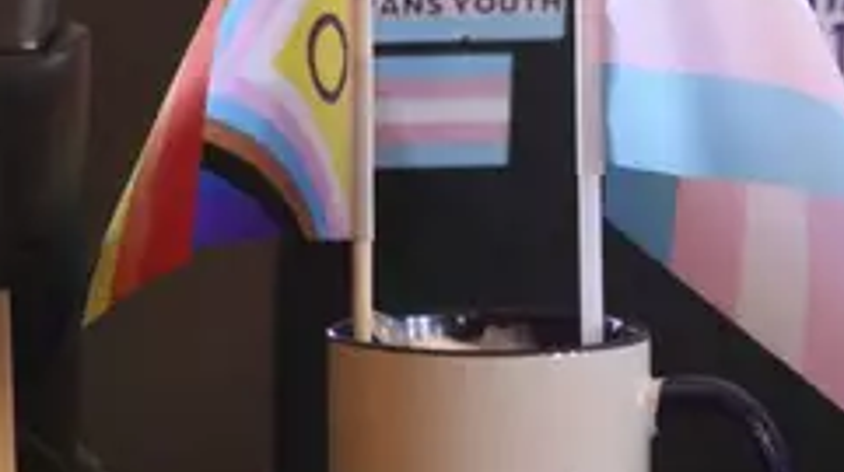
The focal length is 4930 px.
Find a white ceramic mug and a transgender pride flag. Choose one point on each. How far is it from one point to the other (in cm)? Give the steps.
White ceramic mug: pixel (509, 421), depth: about 122.8 cm
Transgender pride flag: pixel (737, 92), depth: about 126.2 cm
Gap in the image plane: about 9.9 cm
Depth gap = 126.2 - 122.8 = 3.4 cm
Straight-line distance = sqrt(gap in the image plane^2 + depth gap^2) = sqrt(9.9^2 + 3.4^2) = 10.5 cm
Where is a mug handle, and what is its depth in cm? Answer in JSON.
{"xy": [744, 414], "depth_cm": 127.8}
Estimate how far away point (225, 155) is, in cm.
127.1
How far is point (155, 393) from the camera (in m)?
1.741
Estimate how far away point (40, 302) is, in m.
1.263
